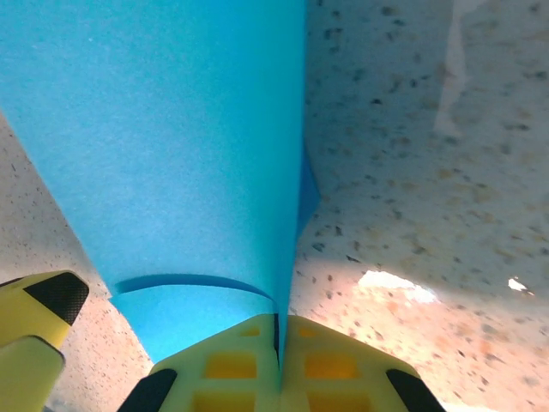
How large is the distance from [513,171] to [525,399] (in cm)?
6.6

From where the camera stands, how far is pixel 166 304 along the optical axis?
0.131 m

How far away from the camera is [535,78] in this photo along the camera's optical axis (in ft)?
0.223

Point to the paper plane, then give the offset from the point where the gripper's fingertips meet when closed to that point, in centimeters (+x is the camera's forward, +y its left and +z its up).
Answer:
(171,154), offset (1.2, 3.4, 5.2)

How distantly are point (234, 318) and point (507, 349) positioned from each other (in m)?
0.085

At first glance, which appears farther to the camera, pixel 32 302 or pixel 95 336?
pixel 95 336

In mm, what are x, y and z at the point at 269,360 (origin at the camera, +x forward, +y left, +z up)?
(66, 1, -30)

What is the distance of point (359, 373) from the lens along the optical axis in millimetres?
63

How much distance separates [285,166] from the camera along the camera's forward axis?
0.097 meters

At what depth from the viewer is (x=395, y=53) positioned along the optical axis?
0.263ft

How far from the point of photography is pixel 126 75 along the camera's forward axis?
0.102 metres

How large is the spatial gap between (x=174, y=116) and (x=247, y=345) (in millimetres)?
69

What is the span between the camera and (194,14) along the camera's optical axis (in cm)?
8.8

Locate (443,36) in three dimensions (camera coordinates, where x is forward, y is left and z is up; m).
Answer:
(0.074, -0.037, 0.038)

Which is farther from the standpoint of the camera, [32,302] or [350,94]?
[32,302]

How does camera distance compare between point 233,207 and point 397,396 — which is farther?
point 233,207

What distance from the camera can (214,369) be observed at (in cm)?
6.9

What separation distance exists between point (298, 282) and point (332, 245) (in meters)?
0.023
